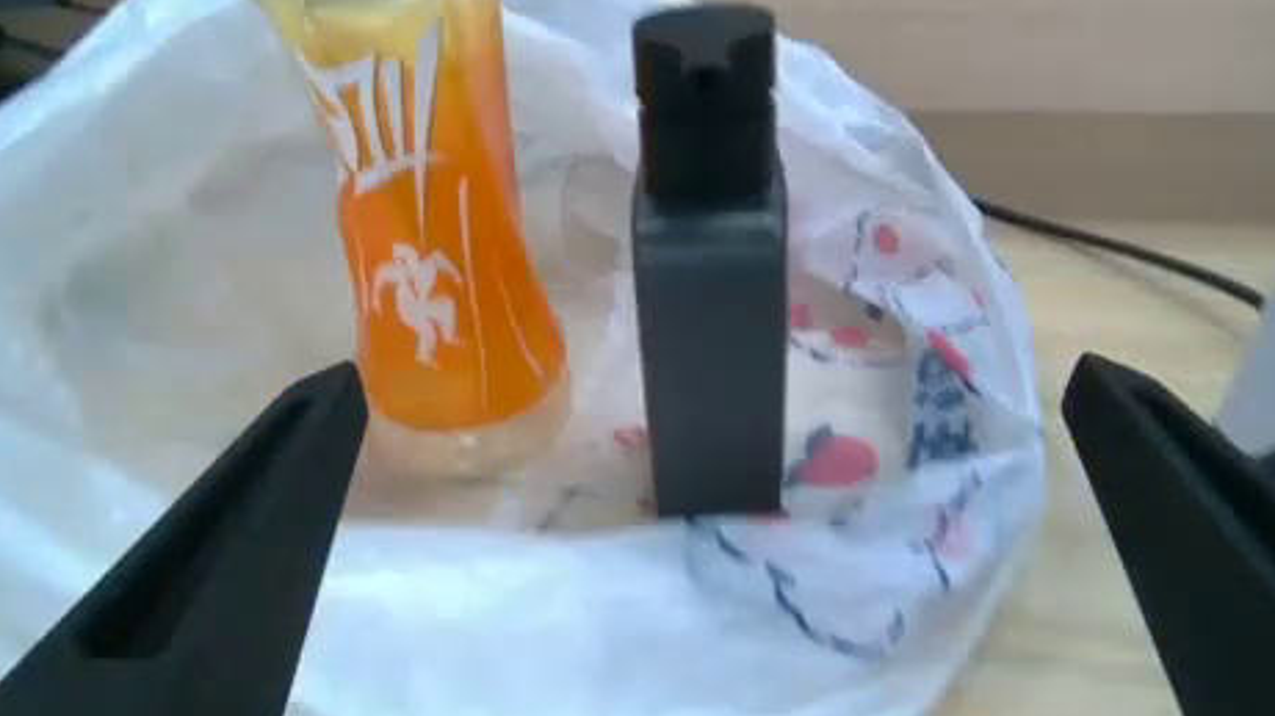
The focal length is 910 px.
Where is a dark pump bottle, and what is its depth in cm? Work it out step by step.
Pixel: (709, 316)
Opposite edges: (634, 261), (786, 261)
Size in pixels = 786 - 634 = 152 px
True size ~ 3.4 cm
Distance from the camera = focal length * true size / size in pixels = 910 * 3.4 / 152 = 20.4 cm
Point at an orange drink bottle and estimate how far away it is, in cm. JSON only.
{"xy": [424, 288], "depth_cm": 25.1}
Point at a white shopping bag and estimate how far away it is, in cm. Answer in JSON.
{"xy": [23, 369], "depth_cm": 19.2}
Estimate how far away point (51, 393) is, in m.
0.20
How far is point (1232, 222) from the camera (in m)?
0.39
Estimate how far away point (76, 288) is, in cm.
21.1
